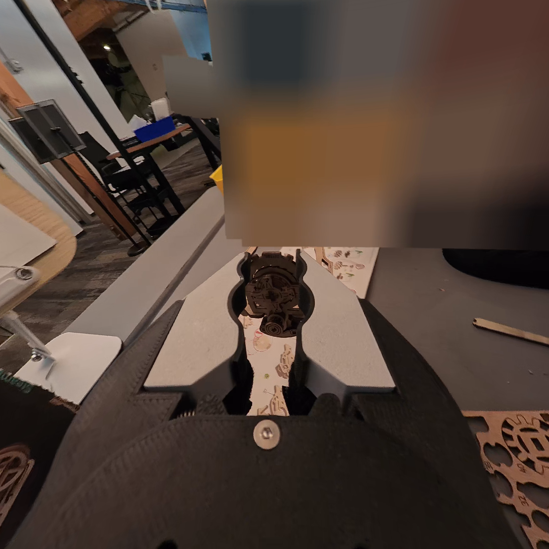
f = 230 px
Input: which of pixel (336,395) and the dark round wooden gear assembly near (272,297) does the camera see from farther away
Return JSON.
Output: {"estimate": "dark round wooden gear assembly near (272,297)"}
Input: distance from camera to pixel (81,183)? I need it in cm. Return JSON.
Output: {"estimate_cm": 227}
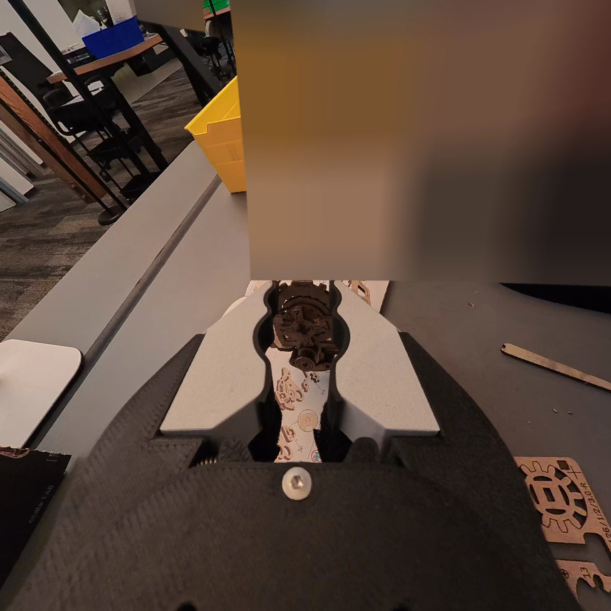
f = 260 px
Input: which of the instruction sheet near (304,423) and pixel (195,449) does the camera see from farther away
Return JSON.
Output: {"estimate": "instruction sheet near (304,423)"}
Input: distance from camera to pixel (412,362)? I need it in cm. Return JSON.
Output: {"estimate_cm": 8}
